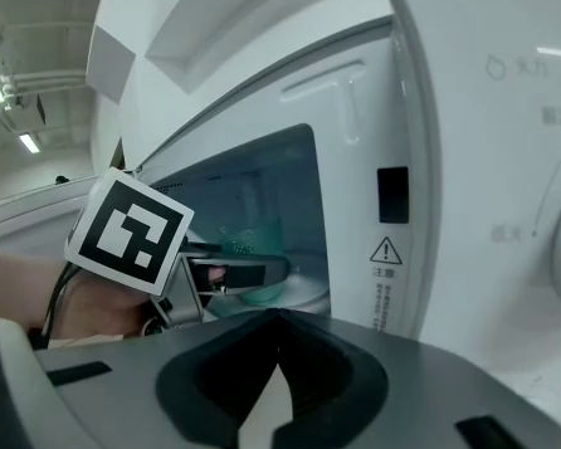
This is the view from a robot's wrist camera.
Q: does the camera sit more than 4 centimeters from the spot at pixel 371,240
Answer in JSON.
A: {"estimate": true}
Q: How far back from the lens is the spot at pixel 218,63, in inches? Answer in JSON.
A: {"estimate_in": 17.7}
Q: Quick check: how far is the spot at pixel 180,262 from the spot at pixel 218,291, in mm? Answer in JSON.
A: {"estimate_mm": 43}
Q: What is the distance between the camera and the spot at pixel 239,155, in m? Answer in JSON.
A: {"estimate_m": 0.128}
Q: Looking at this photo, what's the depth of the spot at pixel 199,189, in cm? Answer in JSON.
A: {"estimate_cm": 33.0}
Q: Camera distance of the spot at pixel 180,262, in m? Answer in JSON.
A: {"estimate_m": 0.133}
